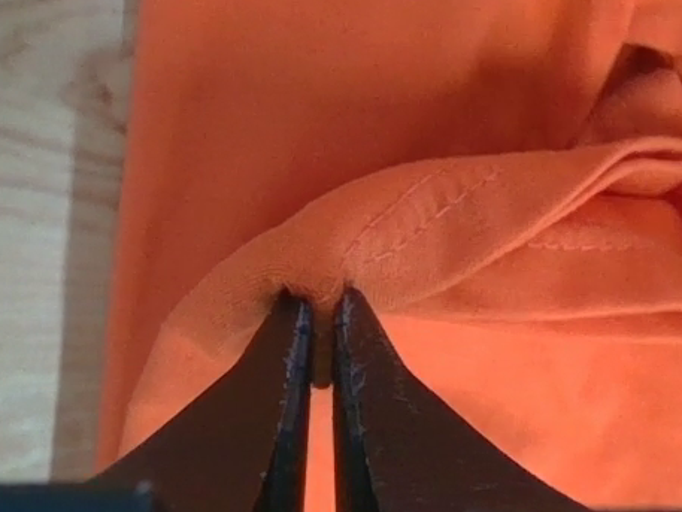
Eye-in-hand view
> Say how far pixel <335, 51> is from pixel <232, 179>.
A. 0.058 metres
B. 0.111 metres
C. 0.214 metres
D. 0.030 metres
D. 0.030 metres
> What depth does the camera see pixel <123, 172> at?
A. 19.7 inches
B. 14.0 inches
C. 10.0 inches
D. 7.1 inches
D. 7.1 inches
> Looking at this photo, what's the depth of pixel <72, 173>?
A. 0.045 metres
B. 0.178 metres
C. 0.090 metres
B. 0.178 metres
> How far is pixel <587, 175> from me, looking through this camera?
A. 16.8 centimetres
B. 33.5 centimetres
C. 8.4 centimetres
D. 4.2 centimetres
A. 16.8 centimetres
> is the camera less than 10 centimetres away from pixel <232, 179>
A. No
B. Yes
A. No
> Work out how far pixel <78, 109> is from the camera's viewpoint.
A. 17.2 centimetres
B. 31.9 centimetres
A. 17.2 centimetres
